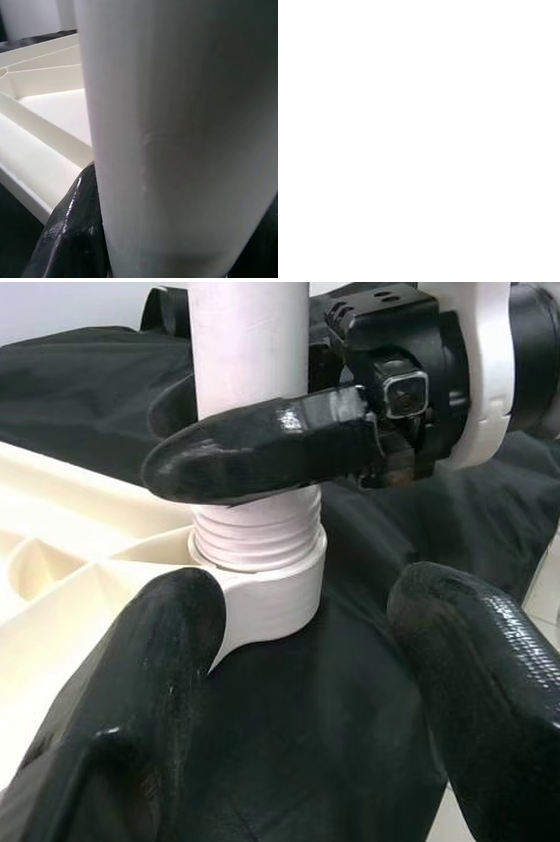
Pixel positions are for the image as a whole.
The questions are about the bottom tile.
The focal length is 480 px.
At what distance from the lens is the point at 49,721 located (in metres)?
0.059

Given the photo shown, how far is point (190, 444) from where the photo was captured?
0.129 meters

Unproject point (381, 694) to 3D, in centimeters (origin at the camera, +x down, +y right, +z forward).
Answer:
(5.2, 3.9, 18.5)

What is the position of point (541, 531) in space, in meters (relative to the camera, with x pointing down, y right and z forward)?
(-0.019, 0.166, 0.304)

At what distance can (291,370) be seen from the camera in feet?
0.462

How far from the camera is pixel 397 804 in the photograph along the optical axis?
0.154m

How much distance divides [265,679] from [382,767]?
5.4 centimetres

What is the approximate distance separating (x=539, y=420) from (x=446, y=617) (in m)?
0.116

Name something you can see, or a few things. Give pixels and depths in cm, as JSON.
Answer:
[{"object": "corner socket", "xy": [261, 590], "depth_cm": 18.3}]

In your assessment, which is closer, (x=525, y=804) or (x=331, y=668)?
(x=525, y=804)

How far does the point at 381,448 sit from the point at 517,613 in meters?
0.079

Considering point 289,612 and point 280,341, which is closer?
point 280,341

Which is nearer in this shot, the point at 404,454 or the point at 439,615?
the point at 439,615

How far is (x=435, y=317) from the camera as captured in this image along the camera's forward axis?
0.130 meters

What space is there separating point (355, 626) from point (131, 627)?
15.5 centimetres

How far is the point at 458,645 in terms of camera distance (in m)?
0.070

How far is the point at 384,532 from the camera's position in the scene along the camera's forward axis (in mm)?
267

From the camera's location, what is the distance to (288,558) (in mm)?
182
